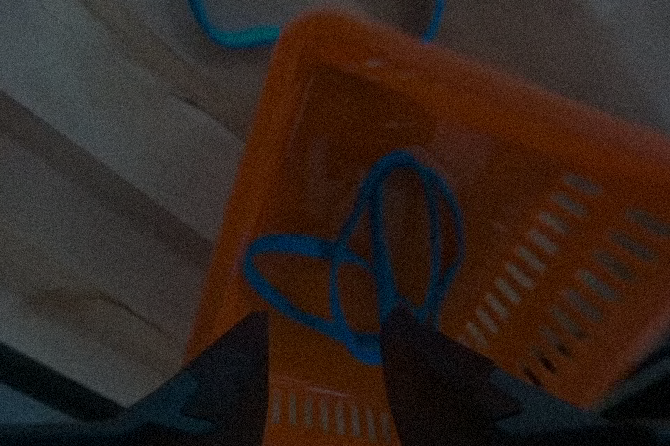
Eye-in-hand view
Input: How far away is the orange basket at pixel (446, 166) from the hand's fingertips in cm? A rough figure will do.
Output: 7 cm
